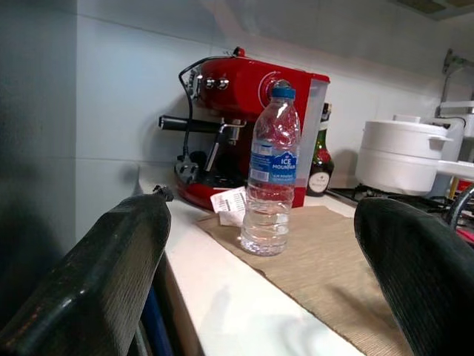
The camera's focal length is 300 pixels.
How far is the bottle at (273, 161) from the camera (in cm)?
38.3
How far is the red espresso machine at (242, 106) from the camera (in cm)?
53.5
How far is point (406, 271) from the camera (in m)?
0.073
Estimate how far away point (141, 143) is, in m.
0.697
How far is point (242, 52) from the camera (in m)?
0.602
